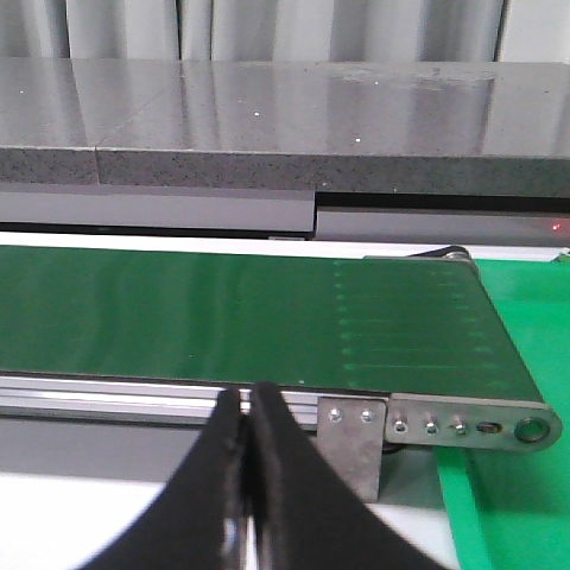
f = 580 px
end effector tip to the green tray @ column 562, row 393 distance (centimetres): 33.7
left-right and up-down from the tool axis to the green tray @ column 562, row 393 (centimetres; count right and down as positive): (20.6, 13.7)
